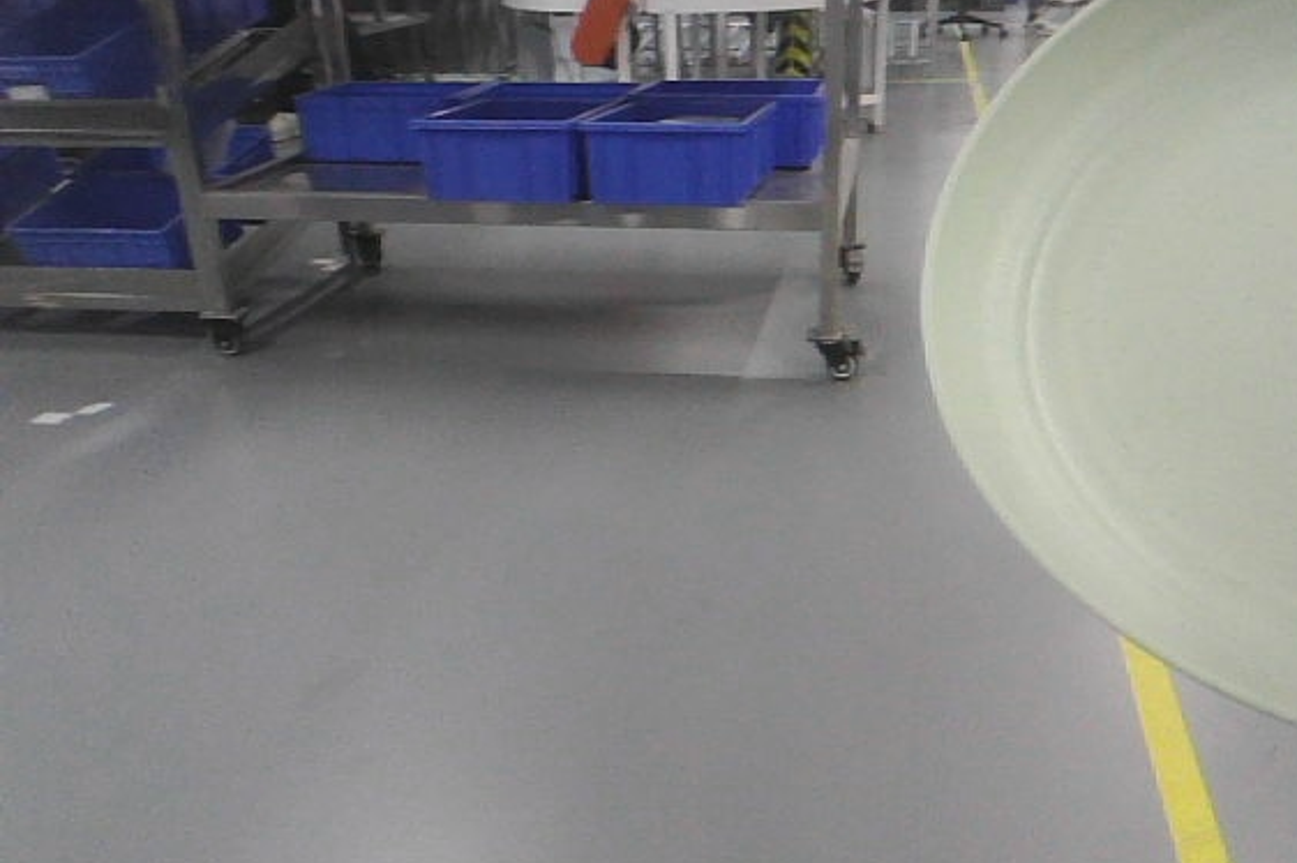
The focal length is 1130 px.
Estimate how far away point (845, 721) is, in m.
1.484
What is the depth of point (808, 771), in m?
1.411
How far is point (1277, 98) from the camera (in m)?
0.303
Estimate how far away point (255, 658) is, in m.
1.647
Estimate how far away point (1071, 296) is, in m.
0.294
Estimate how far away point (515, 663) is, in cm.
164.5
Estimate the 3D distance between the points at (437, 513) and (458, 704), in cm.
58.6
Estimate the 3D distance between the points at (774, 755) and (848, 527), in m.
0.625
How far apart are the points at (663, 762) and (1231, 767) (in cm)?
70.2
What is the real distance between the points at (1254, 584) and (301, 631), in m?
1.684
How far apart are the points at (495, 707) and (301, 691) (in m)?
0.294
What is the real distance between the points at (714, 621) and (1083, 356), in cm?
148.0
